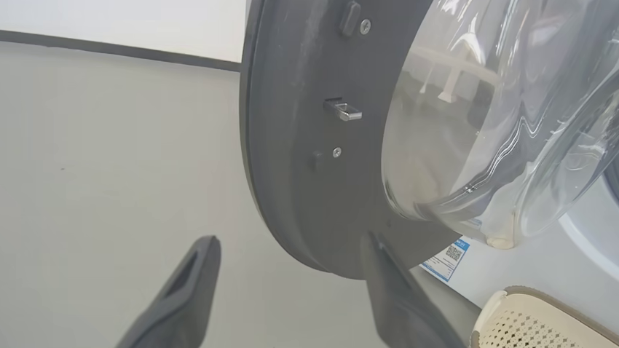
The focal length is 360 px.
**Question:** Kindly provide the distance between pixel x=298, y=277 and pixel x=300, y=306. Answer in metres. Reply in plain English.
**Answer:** Measured in 3D, the distance from pixel x=298, y=277 to pixel x=300, y=306 is 0.063 metres.

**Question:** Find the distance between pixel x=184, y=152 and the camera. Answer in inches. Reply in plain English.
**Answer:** Pixel x=184, y=152 appears at a camera distance of 37.4 inches.

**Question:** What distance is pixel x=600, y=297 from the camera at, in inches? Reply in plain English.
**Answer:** The distance between the lens and pixel x=600, y=297 is 20.1 inches.

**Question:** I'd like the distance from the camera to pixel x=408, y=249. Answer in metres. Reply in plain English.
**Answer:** The range from the camera to pixel x=408, y=249 is 0.368 metres.

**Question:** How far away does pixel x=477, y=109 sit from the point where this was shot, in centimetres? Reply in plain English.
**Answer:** Pixel x=477, y=109 has a depth from the camera of 24.1 centimetres.

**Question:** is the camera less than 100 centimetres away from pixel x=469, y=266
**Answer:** yep

